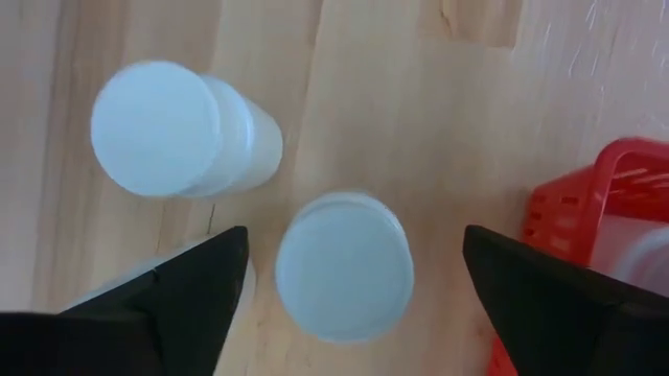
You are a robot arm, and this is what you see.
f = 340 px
Identify whether the red basket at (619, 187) is left or right of the gripper in the image.
A) left
B) right
Answer:
B) right
would 0.9 cm of forward travel leave the gripper short of the red basket
A) No
B) Yes
Answer:
B) Yes
on the wrist cam picture how far up or down is the red basket from where the fingers aim
Answer:
1.1 cm up
